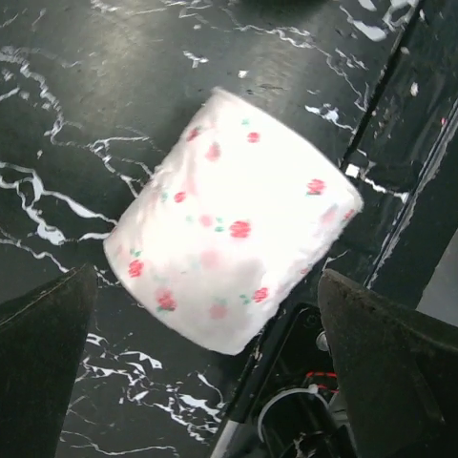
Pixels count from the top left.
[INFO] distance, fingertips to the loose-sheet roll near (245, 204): 48 mm
